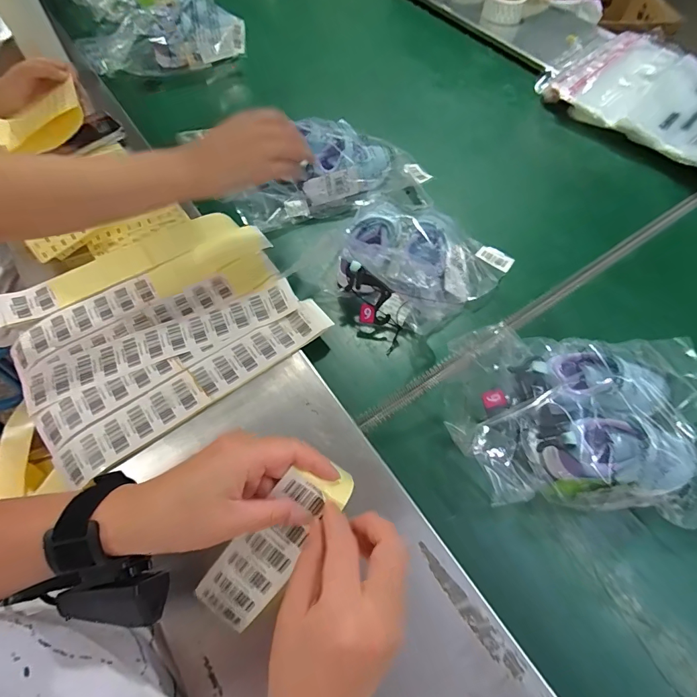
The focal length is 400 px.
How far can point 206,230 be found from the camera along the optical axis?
549 mm

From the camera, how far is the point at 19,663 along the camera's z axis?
25.5 centimetres

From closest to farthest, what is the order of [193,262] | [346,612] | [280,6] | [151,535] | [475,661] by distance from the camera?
1. [346,612]
2. [151,535]
3. [475,661]
4. [193,262]
5. [280,6]

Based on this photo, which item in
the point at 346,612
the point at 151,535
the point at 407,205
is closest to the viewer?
the point at 346,612

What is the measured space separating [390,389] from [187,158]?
0.336m

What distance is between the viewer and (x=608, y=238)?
691 mm

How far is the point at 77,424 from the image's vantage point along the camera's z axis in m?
0.413

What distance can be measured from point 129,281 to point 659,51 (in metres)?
1.039

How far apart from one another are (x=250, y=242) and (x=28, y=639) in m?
0.435

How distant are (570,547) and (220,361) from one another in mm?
419

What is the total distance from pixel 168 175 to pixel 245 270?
0.141 meters

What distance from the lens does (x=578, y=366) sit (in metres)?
0.436

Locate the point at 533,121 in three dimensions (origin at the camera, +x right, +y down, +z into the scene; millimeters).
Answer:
(348, -427, 747)

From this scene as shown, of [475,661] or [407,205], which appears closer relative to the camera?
[475,661]

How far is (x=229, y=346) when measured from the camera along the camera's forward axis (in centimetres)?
46.4

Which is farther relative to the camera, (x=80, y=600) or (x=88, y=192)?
(x=88, y=192)

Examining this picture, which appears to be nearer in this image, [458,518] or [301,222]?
[458,518]

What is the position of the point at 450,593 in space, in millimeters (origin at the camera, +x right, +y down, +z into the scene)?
(92, 220, 358)

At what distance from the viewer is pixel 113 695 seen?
0.273 metres

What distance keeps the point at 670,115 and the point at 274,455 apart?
873 mm

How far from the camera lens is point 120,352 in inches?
17.89

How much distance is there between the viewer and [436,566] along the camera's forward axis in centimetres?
36.7

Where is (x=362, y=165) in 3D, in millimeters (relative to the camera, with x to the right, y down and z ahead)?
(22, -279, 606)
